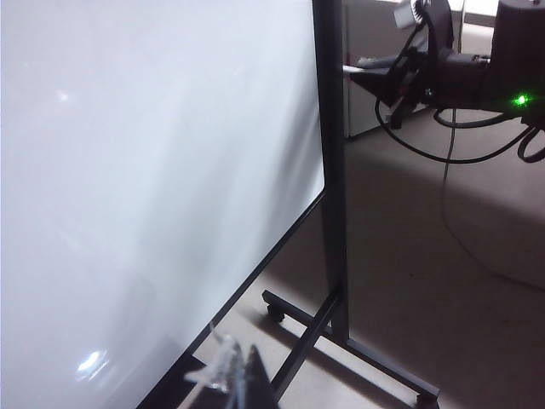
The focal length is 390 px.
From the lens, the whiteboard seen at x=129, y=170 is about 30.1 cm away.
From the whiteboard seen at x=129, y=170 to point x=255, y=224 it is 20.7 cm.
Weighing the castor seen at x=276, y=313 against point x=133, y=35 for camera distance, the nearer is point x=133, y=35.
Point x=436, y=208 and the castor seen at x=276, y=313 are 71.7 cm apart.
